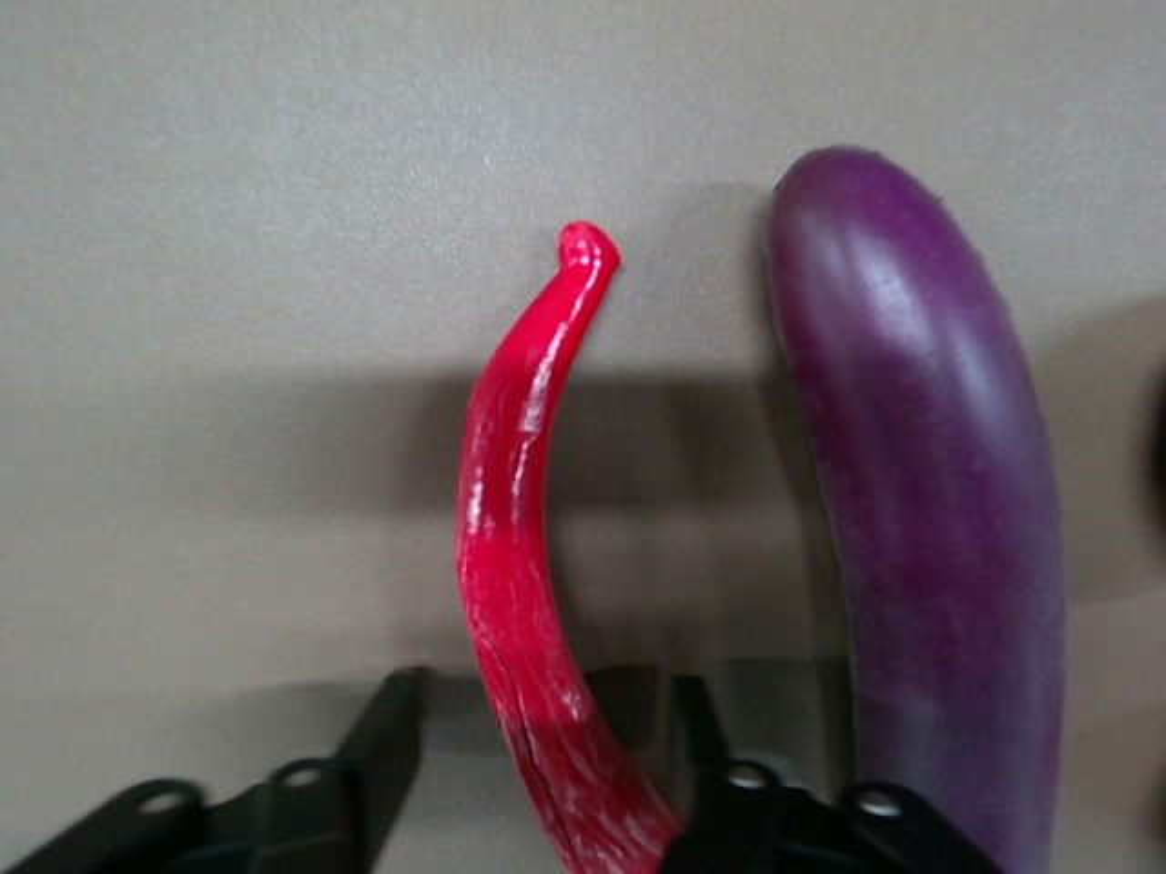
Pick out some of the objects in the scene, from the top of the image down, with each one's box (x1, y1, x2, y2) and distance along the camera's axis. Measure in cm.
- purple eggplant: [767, 147, 1064, 874]; 11.5 cm
- red chili pepper: [457, 222, 678, 874]; 14.2 cm

